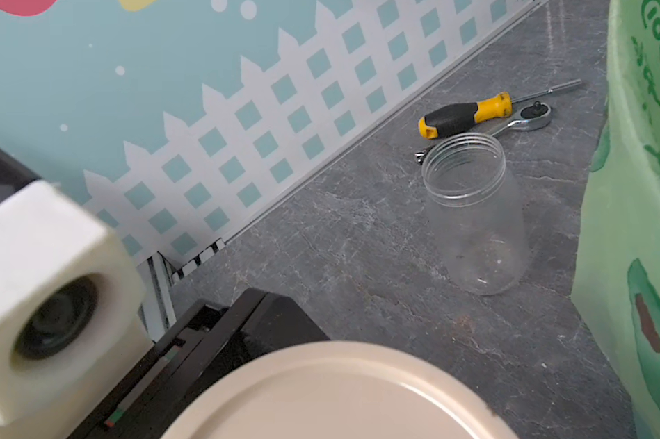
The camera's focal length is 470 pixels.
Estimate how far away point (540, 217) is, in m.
0.455
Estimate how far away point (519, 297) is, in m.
0.416
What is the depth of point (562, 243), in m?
0.429
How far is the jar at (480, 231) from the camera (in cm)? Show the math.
Real span ≈ 13.4 cm
Edge pixels: (454, 136), (498, 292)
Span in pixels = √((498 - 454)² + (292 - 136)²) = 162 px
Distance from the camera = focal length · real span / span in pixels = 470 · 13.4 / 162 = 38.9 cm
